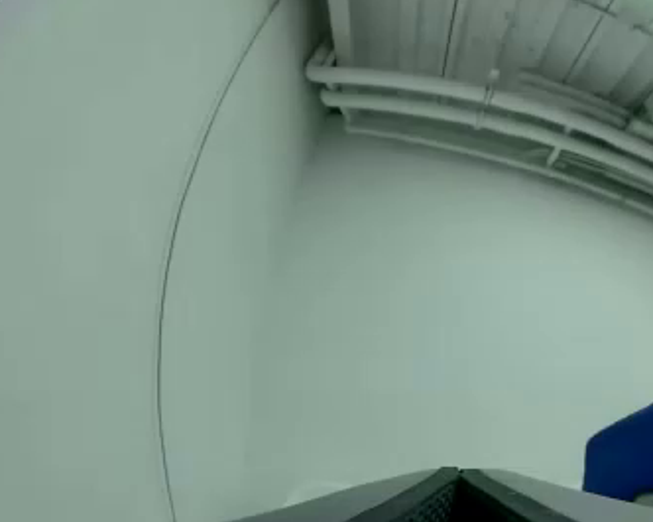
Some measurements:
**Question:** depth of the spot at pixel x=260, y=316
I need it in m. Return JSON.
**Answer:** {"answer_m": 1.82}

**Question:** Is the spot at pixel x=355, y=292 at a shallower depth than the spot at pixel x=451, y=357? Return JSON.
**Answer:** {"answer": false}

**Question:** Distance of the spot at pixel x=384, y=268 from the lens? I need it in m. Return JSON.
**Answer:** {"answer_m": 1.80}

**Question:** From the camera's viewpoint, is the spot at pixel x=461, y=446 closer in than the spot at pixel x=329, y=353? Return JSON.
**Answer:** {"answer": true}

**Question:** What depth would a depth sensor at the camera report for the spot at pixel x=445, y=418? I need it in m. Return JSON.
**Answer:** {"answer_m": 1.35}

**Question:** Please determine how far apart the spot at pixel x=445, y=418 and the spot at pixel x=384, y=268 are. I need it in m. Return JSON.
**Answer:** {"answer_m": 0.95}

